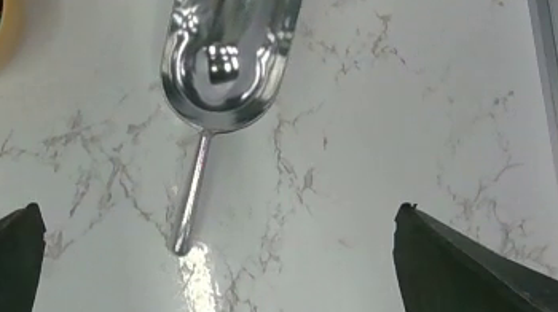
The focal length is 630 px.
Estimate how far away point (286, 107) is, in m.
0.336
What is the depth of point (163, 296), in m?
0.325
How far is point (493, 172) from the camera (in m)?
0.353
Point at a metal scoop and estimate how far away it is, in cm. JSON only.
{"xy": [235, 45], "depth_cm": 32.9}
